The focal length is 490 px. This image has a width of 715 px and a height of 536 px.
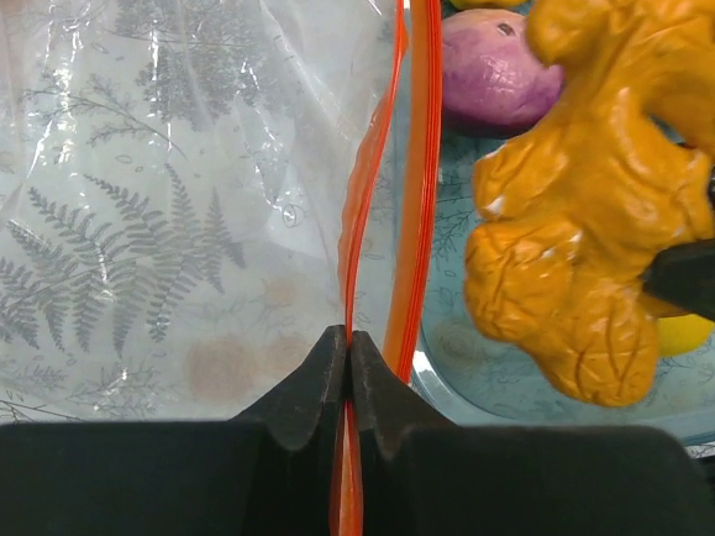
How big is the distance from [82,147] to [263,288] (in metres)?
0.124

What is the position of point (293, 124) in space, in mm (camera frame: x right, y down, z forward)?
(-37, -83, 281)

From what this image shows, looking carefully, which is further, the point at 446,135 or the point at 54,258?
the point at 446,135

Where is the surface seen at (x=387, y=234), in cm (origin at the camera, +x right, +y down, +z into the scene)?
(1.8, -2.0, 29.5)

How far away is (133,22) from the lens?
0.262 meters

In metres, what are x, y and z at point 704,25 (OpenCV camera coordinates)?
(0.075, -0.052, 0.106)

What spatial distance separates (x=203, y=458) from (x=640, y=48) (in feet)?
0.395

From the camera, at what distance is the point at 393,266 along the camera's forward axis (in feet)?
0.975

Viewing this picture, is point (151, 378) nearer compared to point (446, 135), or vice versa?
point (151, 378)

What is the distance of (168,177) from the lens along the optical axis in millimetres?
269

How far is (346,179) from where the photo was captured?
28.9cm

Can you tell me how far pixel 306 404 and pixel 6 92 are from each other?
268 millimetres

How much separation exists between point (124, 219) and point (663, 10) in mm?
254

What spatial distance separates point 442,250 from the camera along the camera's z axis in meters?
0.301

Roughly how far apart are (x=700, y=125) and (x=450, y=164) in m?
0.185

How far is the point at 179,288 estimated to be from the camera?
27.3cm

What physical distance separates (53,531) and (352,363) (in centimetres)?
8.6

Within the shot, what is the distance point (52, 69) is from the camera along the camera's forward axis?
255 millimetres

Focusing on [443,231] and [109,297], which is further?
[443,231]

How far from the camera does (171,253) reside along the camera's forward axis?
0.891 ft

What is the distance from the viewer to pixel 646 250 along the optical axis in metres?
0.122
